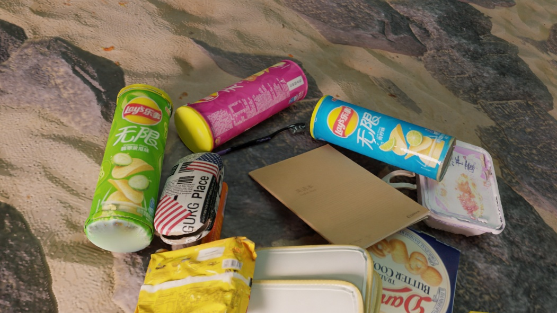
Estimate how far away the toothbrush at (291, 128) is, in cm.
72.1
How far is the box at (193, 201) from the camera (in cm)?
59.3
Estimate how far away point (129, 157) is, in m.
0.555
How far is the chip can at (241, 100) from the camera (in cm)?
72.0
